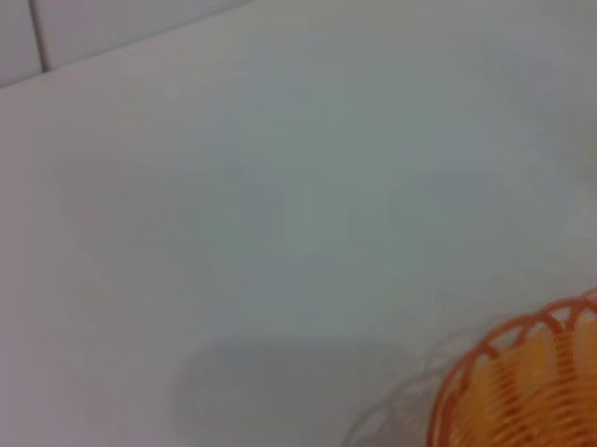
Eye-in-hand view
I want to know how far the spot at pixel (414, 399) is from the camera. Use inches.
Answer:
around 9.6 inches
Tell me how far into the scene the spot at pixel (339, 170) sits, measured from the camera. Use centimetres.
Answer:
around 33.5 centimetres
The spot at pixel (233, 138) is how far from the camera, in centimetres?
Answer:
around 34.3 centimetres
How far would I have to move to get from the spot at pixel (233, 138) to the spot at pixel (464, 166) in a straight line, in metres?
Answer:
around 0.142 metres
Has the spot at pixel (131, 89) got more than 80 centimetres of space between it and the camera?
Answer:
no
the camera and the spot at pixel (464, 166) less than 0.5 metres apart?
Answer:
yes
